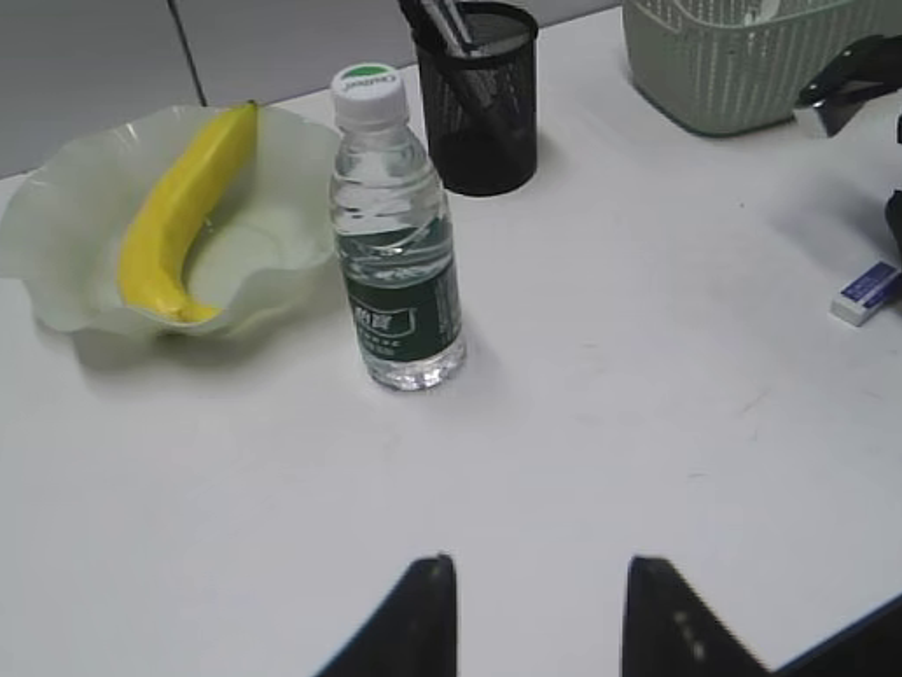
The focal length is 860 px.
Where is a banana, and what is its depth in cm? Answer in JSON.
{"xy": [166, 223], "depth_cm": 53.0}
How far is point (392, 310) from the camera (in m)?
0.432
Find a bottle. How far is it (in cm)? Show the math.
Position in the image: (388, 205)
Opposite edges: (338, 236), (449, 216)
Apparent span = sqrt((449 - 338)^2 + (236 - 216)^2) = 113 px
Actual span ≈ 5.4 cm
Depth = focal length * actual span / apparent span = 860 * 5.4 / 113 = 41.1 cm
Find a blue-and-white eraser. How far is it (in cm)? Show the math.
Position in the image: (862, 298)
Opposite edges: (839, 317), (898, 271)
Apparent span = sqrt((898 - 839)^2 + (317 - 271)^2) = 75 px
Actual span ≈ 4.6 cm
Depth = focal length * actual span / apparent span = 860 * 4.6 / 75 = 52.7 cm
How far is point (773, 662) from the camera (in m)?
0.372
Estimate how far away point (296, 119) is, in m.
0.580
